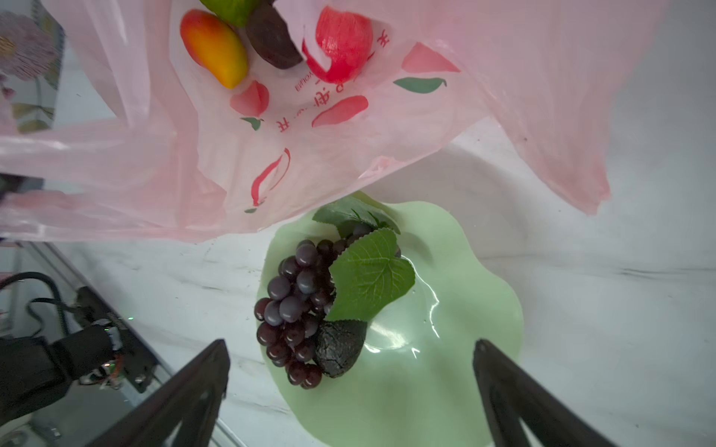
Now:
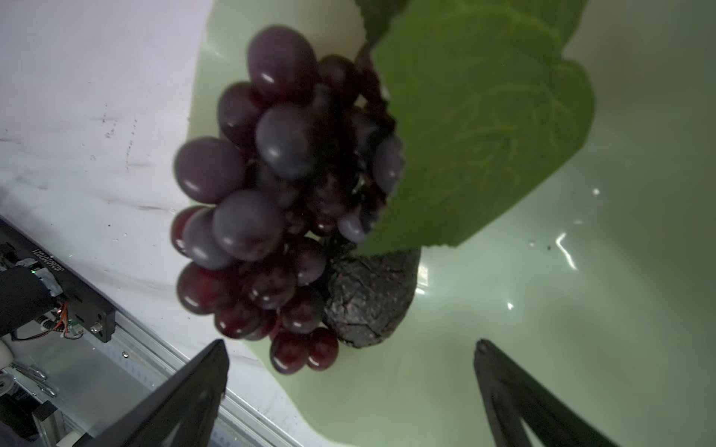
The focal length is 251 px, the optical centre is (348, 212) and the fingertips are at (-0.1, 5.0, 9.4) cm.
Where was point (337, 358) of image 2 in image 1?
[320, 382]
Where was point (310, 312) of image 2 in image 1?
[308, 351]
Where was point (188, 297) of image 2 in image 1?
[261, 337]
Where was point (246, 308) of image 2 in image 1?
[281, 346]
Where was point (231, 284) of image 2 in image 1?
[277, 333]
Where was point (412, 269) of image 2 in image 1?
[358, 332]
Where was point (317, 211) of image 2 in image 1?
[314, 302]
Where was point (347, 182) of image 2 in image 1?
[327, 291]
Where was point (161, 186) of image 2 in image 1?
[221, 275]
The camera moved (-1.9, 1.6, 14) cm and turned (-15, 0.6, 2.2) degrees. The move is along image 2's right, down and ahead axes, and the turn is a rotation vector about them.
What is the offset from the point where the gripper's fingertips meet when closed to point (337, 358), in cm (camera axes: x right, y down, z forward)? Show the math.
Same point in image 1: (320, 382)
Lens distortion: small, but non-square pixels can throw off triangulation
Depth ≈ 13.0 cm
Right of the camera ≈ -0.6 cm
Down from the camera ≈ 7.1 cm
From the fingertips = (right, down, depth) - fingertips = (-0.6, 7.1, 13.0) - (-0.1, 5.0, 9.4) = (-0.5, 2.1, 3.6) cm
If I closed now, would that point be between the fingertips? no
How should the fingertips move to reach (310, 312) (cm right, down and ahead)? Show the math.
Same point in image 1: (308, 351)
Lens distortion: small, but non-square pixels can throw off triangulation
Depth ≈ 10.5 cm
Right of the camera ≈ -1.6 cm
Down from the camera ≈ 3.9 cm
From the fingertips = (right, down, depth) - fingertips = (-1.6, 3.9, 10.5) - (-0.1, 5.0, 9.4) = (-1.5, -1.1, 1.1) cm
If I closed now, would that point be between the fingertips? maybe
